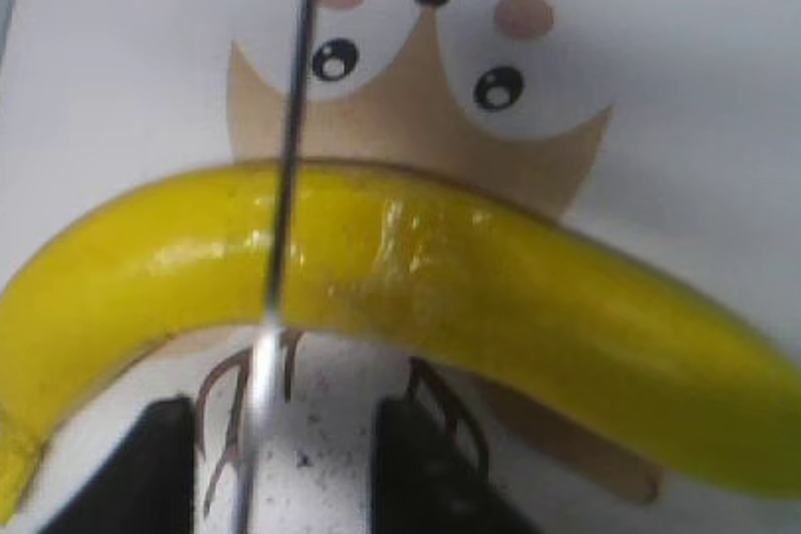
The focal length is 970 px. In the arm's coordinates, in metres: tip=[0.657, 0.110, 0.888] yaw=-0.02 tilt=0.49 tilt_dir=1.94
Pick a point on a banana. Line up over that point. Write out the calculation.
Banana: pixel (418, 287)
Going straight down, the gripper lands at: (364, 401)
Error right in the picture ≈ 0.014 m
Error up in the picture ≈ 0.024 m
Picture right, in the arm's axes = (cos(yaw), sin(yaw)) = (cos(-0.02), sin(-0.02)) = (1.000, -0.020)
Picture up, in the arm's axes = (-sin(yaw), cos(yaw)) = (0.020, 1.000)
Move = error right × picture right + error up × picture up = 0.014 × (1.000, -0.020) + 0.024 × (0.020, 1.000) = (0.014, 0.024) m
Target = tip + move = (0.657, 0.110) + (0.014, 0.024) = (0.671, 0.134) m
Distance to move = √(0.014² + 0.024²) = 0.028 m
Lined up already (within 0.02 m)? 0.028 ≥ 0.02, so no
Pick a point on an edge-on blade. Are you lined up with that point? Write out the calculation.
Edge-on blade: pixel (311, 8)
Going straight down, the gripper lands at: (364, 401)
Error right in the picture ≈ -0.012 m
Error up in the picture ≈ 0.091 m
Picture right, in the arm's axes = (cos(yaw), sin(yaw)) = (cos(-0.02), sin(-0.02)) = (1.000, -0.020)
Picture up, in the arm's axes = (-sin(yaw), cos(yaw)) = (0.020, 1.000)
Move = error right × picture right + error up × picture up = -0.012 × (1.000, -0.020) + 0.091 × (0.020, 1.000) = (-0.010, 0.091) m
Target = tip + move = (0.657, 0.110) + (-0.010, 0.091) = (0.647, 0.201) m
Distance to move = √((-0.010)² + 0.091²) = 0.092 m
Lined up (within 0.02 m)? 0.092 ≥ 0.02, so no
